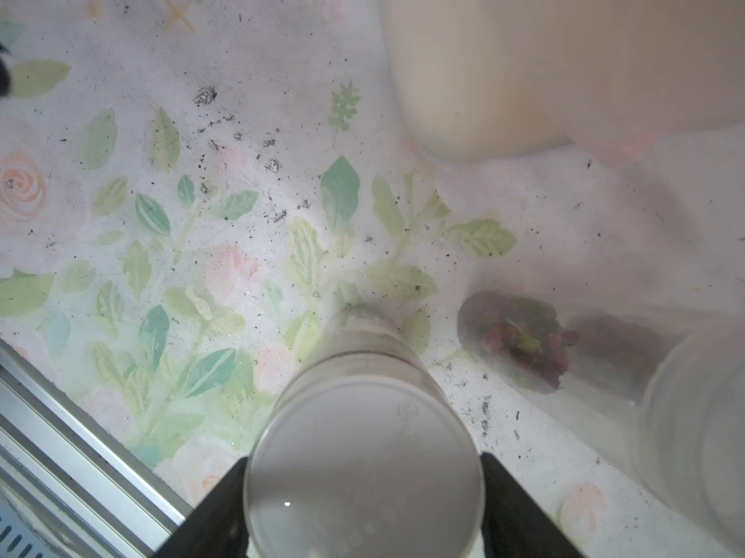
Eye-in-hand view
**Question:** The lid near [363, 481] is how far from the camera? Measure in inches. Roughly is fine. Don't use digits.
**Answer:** three inches

